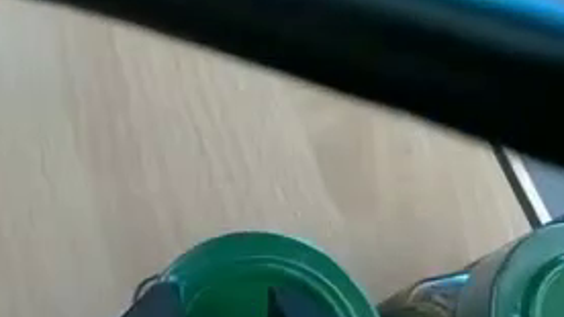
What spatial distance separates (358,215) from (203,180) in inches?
2.30

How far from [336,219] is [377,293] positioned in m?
0.030

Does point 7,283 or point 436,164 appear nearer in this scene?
point 7,283

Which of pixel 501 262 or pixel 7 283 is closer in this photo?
pixel 501 262

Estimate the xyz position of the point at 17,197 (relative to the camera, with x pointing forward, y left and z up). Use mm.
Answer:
(219, 92, -13)

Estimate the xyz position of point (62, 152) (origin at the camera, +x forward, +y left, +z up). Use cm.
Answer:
(23.0, 7.9, 0.2)

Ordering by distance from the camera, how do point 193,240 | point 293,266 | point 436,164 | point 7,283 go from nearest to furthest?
point 293,266
point 7,283
point 193,240
point 436,164

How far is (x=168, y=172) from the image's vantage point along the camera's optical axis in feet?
0.781

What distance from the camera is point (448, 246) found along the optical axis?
25.4 cm

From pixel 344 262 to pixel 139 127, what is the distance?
8.9cm

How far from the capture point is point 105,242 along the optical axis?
0.220 m

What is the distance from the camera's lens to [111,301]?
8.36 inches

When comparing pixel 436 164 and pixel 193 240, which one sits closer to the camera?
pixel 193 240

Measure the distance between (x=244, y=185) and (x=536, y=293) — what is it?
0.426 feet

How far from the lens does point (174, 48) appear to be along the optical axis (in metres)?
0.262

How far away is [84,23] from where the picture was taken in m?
0.256

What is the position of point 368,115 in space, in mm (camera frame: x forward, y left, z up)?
(270, -33, 16)

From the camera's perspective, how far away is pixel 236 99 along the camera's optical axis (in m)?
0.259

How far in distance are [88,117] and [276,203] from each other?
0.251 feet

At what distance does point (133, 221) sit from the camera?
226 millimetres

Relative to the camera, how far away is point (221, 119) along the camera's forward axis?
0.253 metres

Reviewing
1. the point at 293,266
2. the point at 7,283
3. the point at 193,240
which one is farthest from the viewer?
the point at 193,240

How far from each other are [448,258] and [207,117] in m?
0.102
